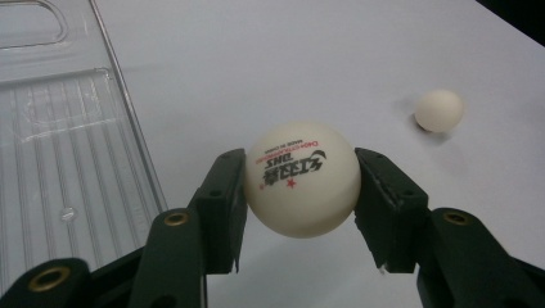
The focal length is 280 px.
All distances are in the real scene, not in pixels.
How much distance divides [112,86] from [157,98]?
0.037 metres

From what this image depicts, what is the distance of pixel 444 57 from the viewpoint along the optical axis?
0.358 metres

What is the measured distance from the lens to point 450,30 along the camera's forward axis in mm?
405

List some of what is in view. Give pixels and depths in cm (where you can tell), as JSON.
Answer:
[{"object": "white ping-pong ball", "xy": [302, 177]}, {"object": "loose ball", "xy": [440, 111], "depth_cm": 24.5}]

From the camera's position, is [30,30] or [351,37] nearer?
[30,30]

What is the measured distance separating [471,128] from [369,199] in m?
0.274

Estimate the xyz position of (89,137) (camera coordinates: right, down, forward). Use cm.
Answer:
(-12.9, -1.2, 19.5)

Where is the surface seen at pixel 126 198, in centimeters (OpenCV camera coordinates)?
(-9.3, 2.8, 17.8)

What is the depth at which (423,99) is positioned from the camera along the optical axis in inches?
10.07

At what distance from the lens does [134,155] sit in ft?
0.640

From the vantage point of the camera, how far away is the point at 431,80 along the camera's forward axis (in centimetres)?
32.2

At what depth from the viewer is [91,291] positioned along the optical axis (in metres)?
0.058

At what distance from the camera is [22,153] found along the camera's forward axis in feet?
0.590

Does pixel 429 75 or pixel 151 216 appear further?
pixel 429 75

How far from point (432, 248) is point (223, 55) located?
0.254 metres

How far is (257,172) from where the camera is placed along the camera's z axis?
8.7cm

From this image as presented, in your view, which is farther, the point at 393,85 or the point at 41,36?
the point at 393,85

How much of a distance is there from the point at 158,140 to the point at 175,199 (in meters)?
0.050
